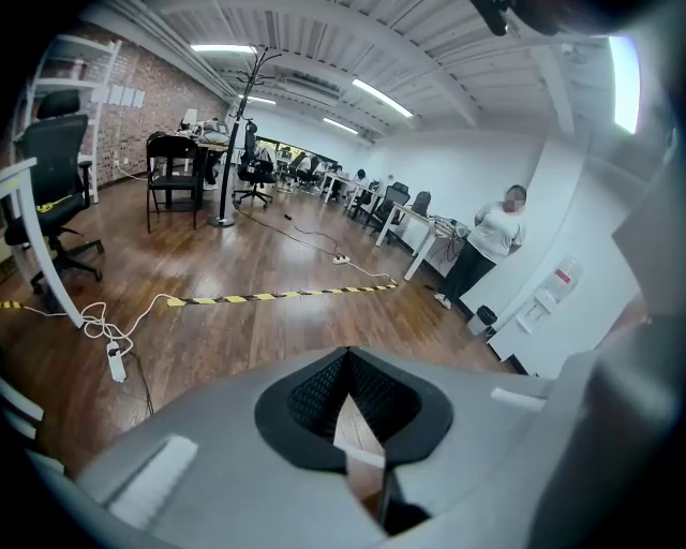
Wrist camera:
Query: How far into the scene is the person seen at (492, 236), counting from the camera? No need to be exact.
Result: The person seen at (492, 236) sits 4 ft from the camera.
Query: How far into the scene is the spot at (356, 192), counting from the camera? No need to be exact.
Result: The spot at (356, 192) sits 13 ft from the camera.
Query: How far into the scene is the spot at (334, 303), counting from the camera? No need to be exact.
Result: The spot at (334, 303) sits 4 ft from the camera.
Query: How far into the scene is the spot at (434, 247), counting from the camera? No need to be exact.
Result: The spot at (434, 247) sits 9 ft from the camera.
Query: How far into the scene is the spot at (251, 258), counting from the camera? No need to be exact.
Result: The spot at (251, 258) sits 4 ft from the camera.
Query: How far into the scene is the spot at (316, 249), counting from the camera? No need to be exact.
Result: The spot at (316, 249) sits 6 ft from the camera.
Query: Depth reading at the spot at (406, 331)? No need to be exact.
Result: Relative to the camera, the spot at (406, 331) sits at a depth of 4 ft.
